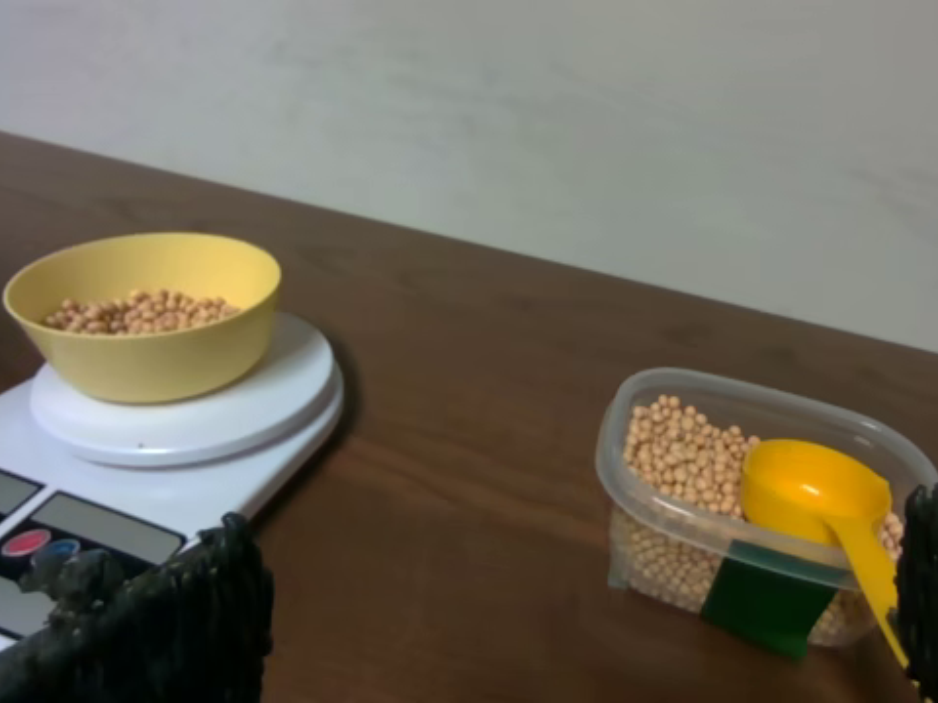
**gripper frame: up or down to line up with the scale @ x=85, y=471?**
down

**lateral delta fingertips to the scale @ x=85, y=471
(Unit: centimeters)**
22.2 cm to the left

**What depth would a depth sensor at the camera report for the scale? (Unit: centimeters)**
28.8 cm

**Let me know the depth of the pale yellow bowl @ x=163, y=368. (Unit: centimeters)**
28.3 cm

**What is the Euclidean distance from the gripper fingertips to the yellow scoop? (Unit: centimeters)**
21.4 cm

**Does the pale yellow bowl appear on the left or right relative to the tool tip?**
left

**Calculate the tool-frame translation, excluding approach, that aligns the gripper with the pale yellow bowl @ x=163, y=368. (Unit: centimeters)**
18.2 cm to the left / 5.4 cm down

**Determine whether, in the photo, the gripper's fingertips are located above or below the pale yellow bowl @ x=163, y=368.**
below

